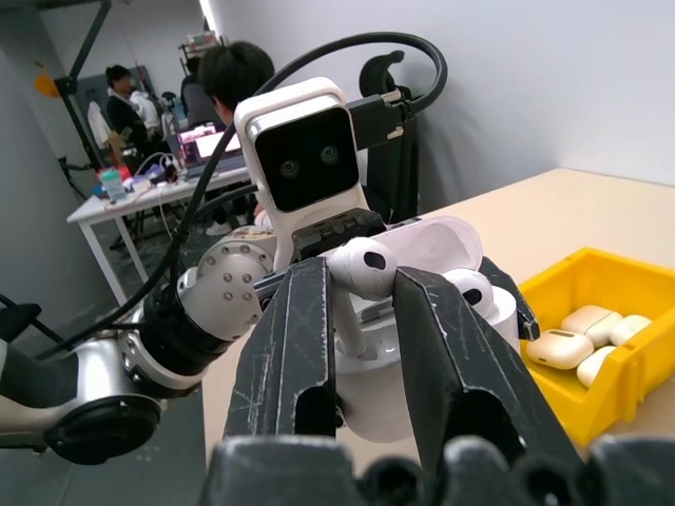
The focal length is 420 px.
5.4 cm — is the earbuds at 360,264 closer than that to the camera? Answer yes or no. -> no
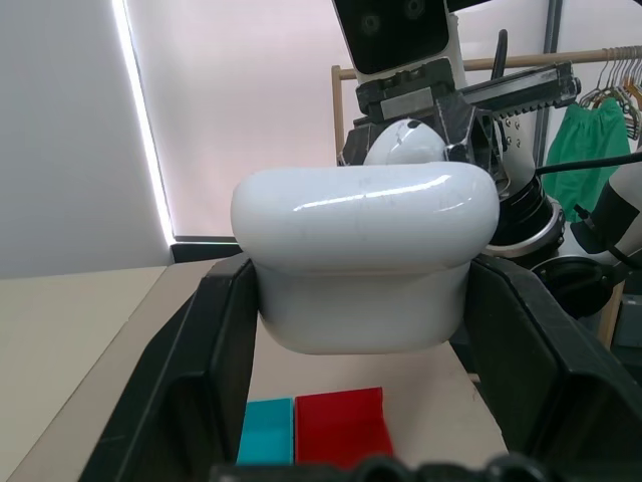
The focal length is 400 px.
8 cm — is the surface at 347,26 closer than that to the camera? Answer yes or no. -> no
